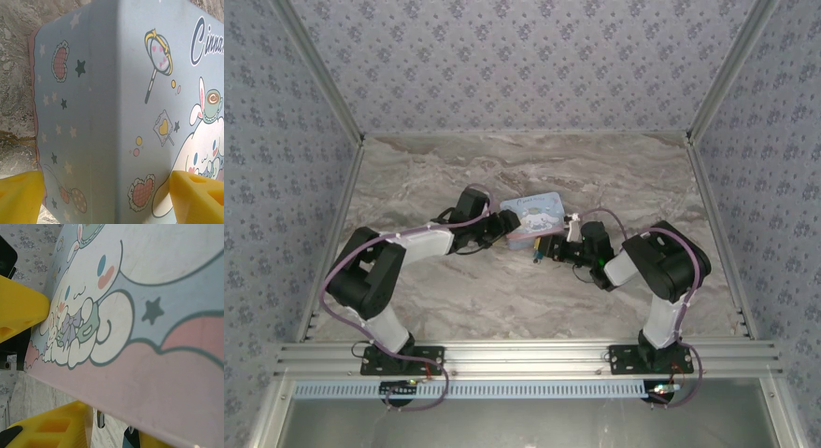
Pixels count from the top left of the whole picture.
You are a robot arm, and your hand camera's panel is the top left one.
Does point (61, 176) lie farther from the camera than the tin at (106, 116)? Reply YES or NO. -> YES
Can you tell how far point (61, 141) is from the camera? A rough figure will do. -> The estimated depth of point (61, 141) from the camera is 3 inches.
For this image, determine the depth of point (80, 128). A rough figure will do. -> Point (80, 128) is at a depth of 3 inches.
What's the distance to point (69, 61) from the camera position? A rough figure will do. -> The range from the camera to point (69, 61) is 3 inches.
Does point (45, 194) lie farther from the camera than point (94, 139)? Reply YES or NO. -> YES
